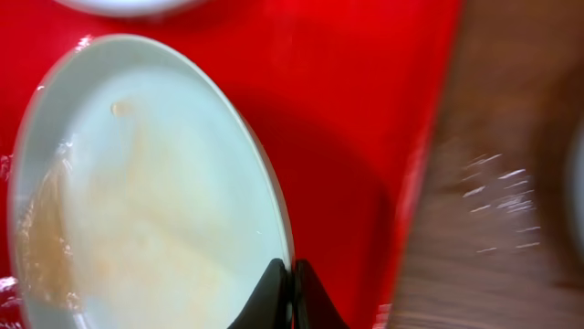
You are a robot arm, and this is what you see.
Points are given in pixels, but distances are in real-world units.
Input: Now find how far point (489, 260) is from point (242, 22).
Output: ~19.5 centimetres
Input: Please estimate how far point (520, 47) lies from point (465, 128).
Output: ~5.4 centimetres
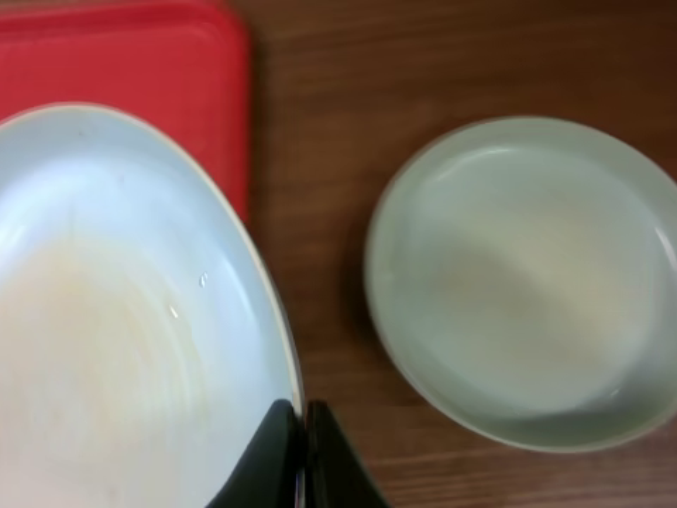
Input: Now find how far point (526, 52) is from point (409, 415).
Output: ~24.3 centimetres
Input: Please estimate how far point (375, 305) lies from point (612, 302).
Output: ~13.5 centimetres
